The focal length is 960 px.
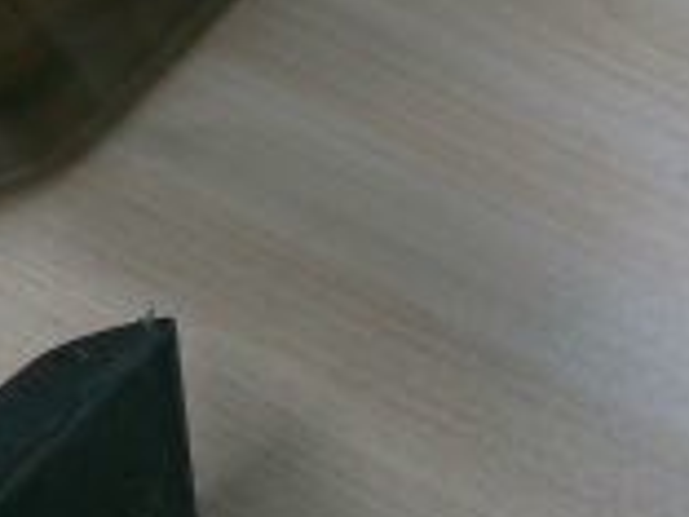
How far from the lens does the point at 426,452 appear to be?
0.104 m

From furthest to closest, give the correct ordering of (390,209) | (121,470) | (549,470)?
1. (390,209)
2. (549,470)
3. (121,470)

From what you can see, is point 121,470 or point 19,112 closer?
point 121,470

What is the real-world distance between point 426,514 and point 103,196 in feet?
0.192

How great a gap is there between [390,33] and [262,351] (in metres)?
0.049

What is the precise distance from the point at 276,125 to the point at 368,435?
0.148 ft

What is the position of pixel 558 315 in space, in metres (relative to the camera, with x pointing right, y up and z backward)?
(0.025, -0.007, -0.109)

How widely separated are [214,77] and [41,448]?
7.6 cm

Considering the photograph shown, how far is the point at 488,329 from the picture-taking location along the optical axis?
11.0cm

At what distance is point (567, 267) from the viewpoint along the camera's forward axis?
112 millimetres

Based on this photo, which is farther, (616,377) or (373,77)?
(373,77)

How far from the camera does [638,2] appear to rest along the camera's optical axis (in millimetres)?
131

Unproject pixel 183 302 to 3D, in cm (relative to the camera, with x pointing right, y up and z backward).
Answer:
(-1.8, -0.5, -11.8)

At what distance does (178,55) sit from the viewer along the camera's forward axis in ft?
0.449

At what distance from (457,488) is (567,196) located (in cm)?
3.9

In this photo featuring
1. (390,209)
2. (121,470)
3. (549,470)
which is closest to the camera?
(121,470)

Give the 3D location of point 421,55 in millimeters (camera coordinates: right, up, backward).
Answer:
(11, 28, -132)

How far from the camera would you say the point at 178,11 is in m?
0.132

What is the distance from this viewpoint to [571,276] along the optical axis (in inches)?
4.38

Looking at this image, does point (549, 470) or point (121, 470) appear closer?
point (121, 470)

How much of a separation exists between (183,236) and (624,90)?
0.195 feet

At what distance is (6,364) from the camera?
0.118 metres

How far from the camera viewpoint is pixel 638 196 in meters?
0.115
